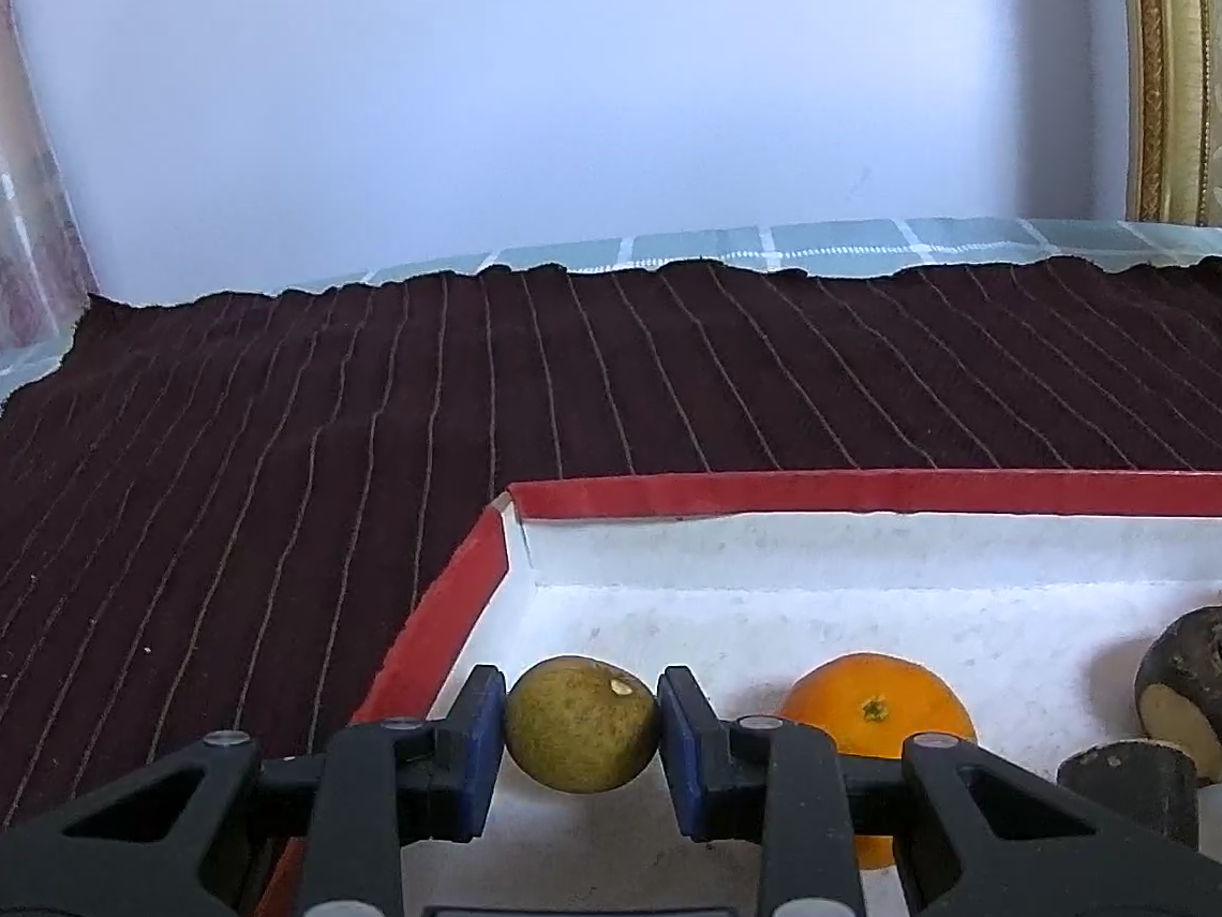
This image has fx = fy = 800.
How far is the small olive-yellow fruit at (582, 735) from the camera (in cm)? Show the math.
True span ≈ 2.5 cm
Opposite edges: (582, 657), (582, 794)
Apparent span = 794 - 657 = 137 px
Distance = focal length × true span / apparent span = 800 × 2.5 / 137 = 14.6 cm
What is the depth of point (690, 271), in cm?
42.3
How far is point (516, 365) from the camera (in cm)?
36.5
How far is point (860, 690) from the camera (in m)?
0.141
